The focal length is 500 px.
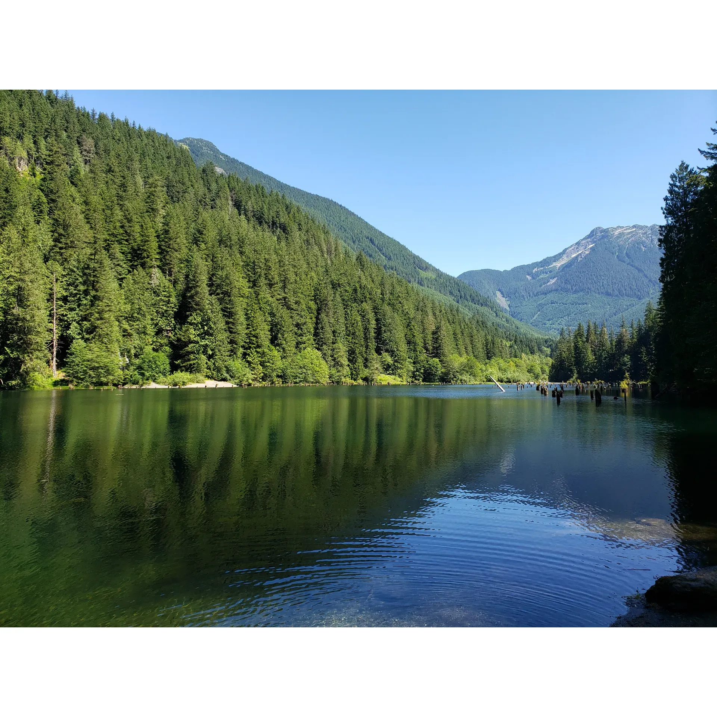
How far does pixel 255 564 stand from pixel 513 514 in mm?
8376

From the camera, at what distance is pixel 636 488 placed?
19.3 meters

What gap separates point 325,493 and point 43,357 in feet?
199

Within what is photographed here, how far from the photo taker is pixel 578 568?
11.3 metres

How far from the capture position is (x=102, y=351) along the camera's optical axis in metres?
69.8

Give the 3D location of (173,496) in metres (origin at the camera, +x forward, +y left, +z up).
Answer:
(16.50, 6.11, -4.54)

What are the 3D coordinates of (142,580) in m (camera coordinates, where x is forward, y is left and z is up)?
(10.37, 4.47, -4.60)

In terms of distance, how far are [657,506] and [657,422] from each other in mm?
27155

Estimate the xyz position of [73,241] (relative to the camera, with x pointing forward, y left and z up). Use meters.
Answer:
(77.50, 44.21, 18.15)

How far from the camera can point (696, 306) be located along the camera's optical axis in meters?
43.0

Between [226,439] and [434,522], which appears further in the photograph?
[226,439]

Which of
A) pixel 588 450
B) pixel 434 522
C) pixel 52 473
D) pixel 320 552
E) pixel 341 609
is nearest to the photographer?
pixel 341 609

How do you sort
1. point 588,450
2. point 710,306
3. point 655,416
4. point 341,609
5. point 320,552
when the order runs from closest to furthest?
point 341,609 → point 320,552 → point 588,450 → point 710,306 → point 655,416

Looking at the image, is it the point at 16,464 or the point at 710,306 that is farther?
the point at 710,306

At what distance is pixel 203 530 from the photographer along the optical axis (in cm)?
1338

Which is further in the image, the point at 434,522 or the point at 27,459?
the point at 27,459

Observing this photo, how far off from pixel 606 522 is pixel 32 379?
222ft

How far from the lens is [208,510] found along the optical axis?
15.1 m

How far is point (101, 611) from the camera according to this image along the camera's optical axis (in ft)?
29.6

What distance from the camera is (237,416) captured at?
39.8m

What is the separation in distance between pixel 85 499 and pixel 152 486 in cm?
226

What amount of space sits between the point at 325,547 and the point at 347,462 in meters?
10.3

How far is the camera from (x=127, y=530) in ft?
43.8
